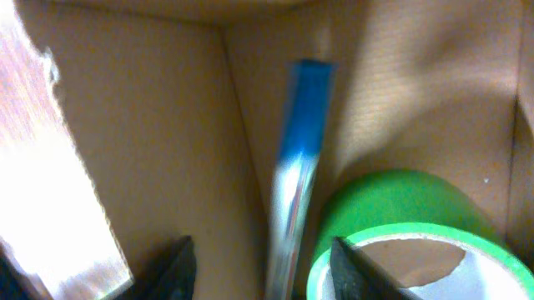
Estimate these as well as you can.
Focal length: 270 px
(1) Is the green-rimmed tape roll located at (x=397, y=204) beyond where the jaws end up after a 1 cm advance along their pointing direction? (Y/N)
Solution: Y
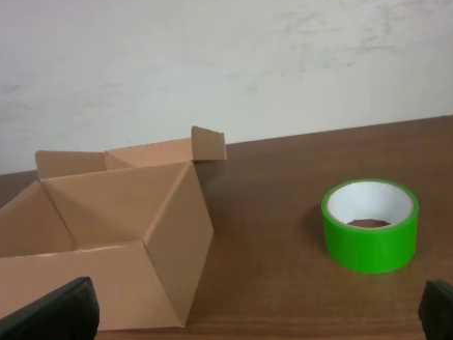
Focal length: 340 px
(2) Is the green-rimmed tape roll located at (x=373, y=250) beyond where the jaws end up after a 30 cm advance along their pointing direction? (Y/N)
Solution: N
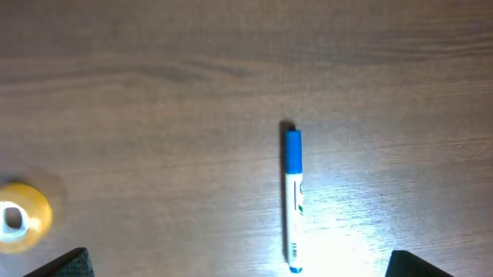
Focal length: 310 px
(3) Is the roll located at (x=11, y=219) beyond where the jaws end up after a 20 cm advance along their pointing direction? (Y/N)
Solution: N
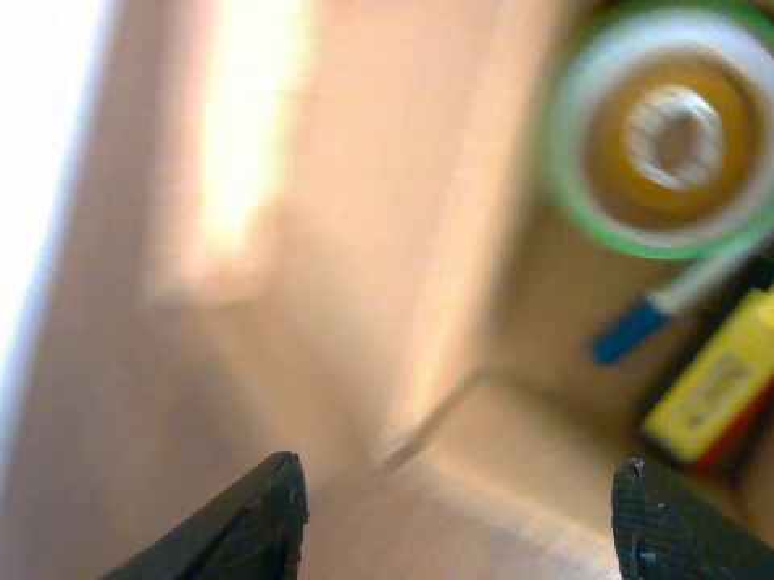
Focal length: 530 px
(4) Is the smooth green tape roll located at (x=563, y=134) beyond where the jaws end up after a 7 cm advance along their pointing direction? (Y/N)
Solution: Y
